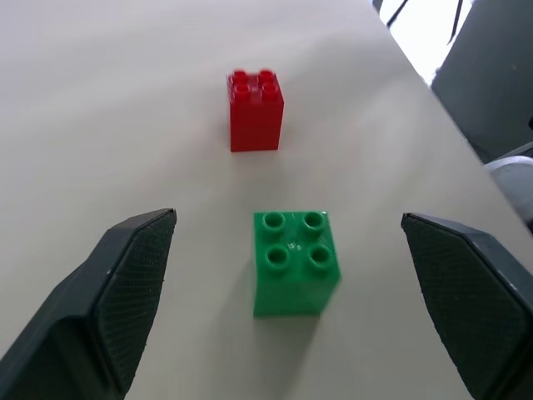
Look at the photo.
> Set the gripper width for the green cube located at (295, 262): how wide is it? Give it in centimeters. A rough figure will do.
roughly 3 centimeters
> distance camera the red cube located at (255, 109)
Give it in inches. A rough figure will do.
The red cube located at (255, 109) sits about 8 inches away.
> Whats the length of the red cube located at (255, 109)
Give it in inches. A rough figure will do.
2 inches or so.
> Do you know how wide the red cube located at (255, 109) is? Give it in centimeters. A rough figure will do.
roughly 3 centimeters
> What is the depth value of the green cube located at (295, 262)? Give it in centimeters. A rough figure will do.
Depth: 12 centimeters.
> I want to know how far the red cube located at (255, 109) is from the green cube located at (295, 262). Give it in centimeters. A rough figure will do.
It's about 10 centimeters.
